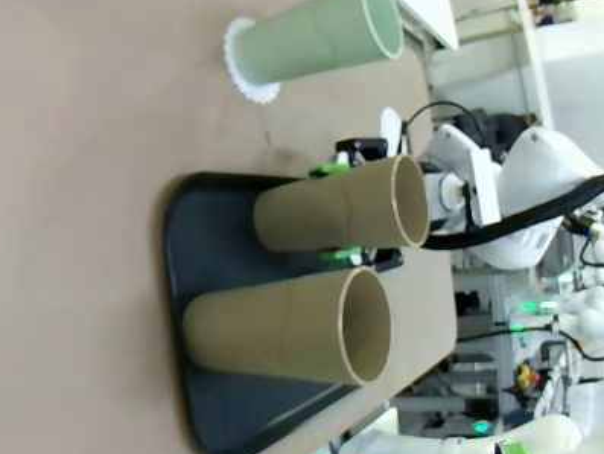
1. What's the additional depth of the coaster at (262, 92) compared with the spot at (224, 285) (centimetres)?
9.1
2. The spot at (263, 229) is how far from the camera (centimetres)?
54.7
3. What's the depth of the spot at (511, 81) in this frame (centimetres)?
343.8
4. Can you tell if the spot at (467, 370) is more than 300 cm away from the camera? Reply YES or NO.
NO
5. what is distance of the spot at (318, 410) to the camera
Use centimetres.
59.1
